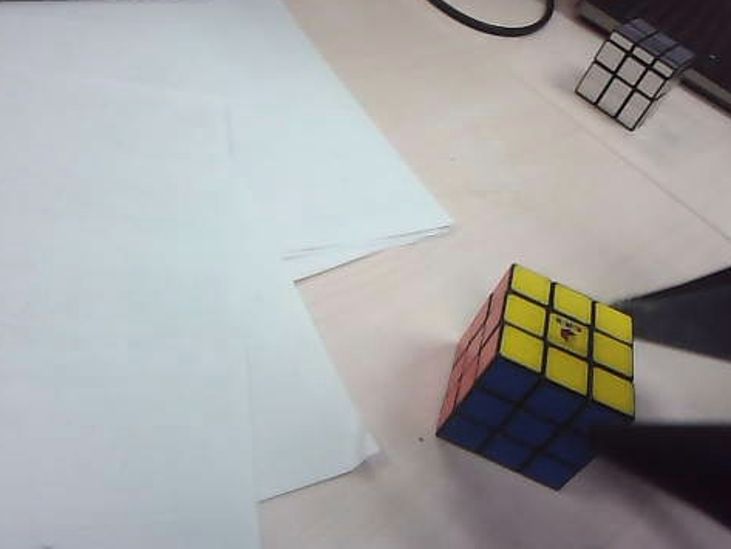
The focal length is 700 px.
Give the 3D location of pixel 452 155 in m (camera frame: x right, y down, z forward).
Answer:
(0.055, -0.076, 0.444)

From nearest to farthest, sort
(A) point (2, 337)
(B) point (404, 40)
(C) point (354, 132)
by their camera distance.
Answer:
(A) point (2, 337), (C) point (354, 132), (B) point (404, 40)

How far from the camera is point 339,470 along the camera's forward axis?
0.873 ft

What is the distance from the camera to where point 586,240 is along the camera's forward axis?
0.429 meters

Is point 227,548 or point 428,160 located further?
point 428,160

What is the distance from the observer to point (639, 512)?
0.982 feet

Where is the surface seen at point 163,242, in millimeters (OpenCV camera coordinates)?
(-90, -14, 315)

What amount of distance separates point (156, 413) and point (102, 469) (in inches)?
1.08

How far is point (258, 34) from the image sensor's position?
0.463 metres

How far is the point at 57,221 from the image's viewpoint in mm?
304

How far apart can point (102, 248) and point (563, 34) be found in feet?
1.644

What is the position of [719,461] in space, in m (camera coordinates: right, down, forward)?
(0.117, 0.062, 0.228)

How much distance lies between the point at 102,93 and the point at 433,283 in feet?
0.649

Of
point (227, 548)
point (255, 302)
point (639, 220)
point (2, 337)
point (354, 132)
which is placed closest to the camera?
point (227, 548)

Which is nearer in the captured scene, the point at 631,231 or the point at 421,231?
the point at 421,231

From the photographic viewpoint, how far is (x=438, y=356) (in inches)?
12.70

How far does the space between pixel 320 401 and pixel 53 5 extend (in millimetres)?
288

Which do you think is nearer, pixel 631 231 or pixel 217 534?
pixel 217 534

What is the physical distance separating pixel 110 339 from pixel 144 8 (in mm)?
255

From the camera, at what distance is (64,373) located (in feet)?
0.844

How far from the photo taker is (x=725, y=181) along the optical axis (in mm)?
549

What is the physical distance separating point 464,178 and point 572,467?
20.6 centimetres

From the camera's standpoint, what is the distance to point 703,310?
29.2 cm
